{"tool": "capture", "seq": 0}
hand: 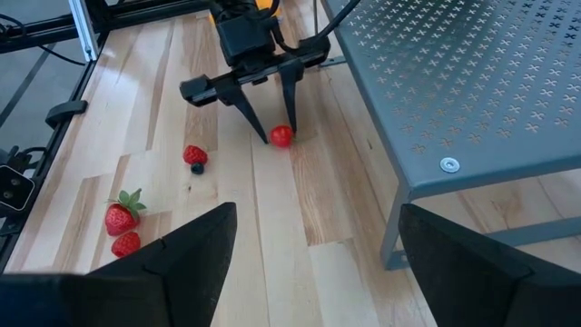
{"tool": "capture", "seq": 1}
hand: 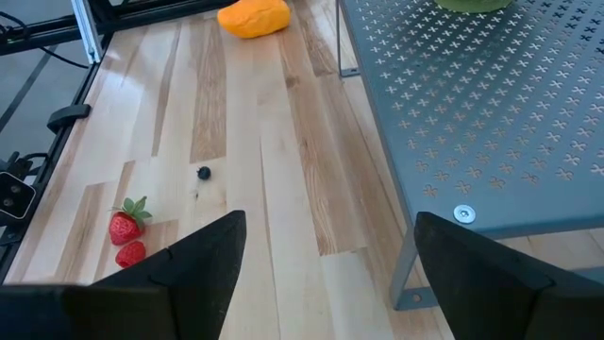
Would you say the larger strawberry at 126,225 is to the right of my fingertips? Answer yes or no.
no
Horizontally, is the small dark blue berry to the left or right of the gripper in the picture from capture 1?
left
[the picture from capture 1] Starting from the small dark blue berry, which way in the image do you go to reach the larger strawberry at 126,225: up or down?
down
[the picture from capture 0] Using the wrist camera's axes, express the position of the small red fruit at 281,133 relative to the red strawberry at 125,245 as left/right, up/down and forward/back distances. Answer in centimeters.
right: 14.9 centimeters, up: 11.5 centimeters, forward: 5.9 centimeters
